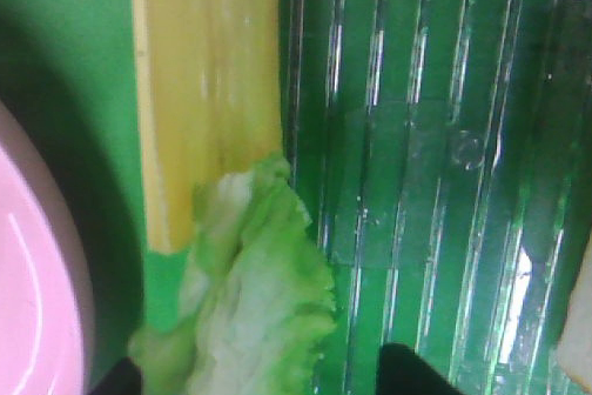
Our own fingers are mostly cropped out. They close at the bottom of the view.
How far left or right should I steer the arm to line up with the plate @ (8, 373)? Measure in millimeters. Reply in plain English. Centering the tool tip on the plate @ (8, 373) calls for a sideways translation of 88 mm left.
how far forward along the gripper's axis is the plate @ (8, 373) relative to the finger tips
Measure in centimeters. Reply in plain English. Along the tool axis, the plate @ (8, 373) sits beyond the tool tip by 8.7 cm.
